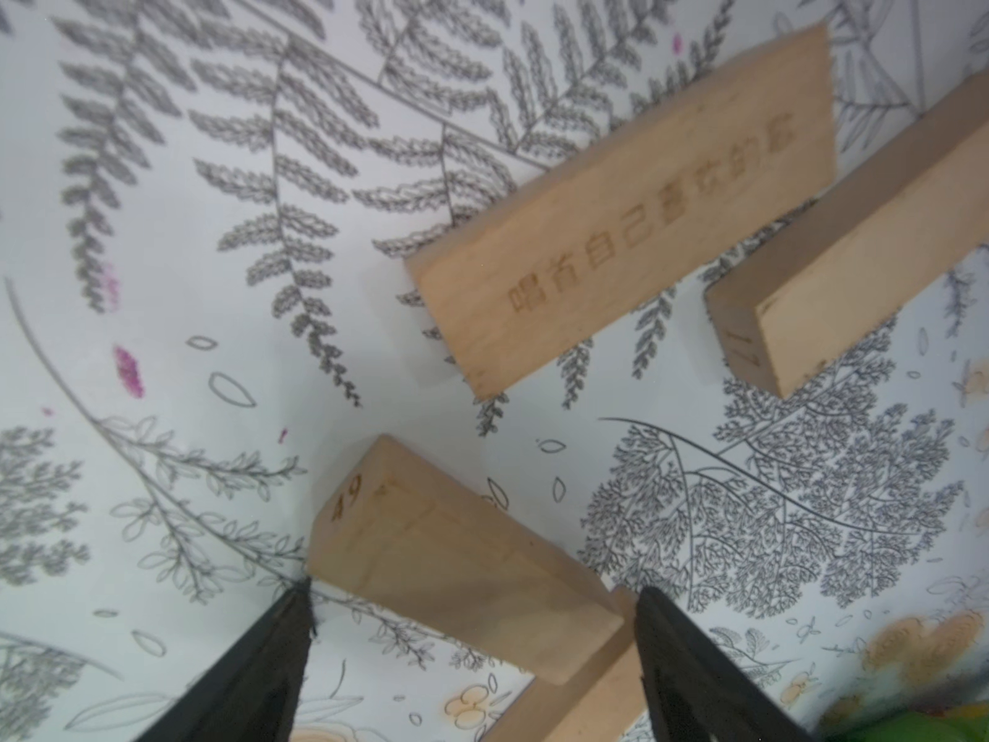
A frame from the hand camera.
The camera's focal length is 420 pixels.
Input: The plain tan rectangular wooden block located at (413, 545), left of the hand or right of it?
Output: Compared with the jaws, the plain tan rectangular wooden block located at (413, 545) is off to the left.
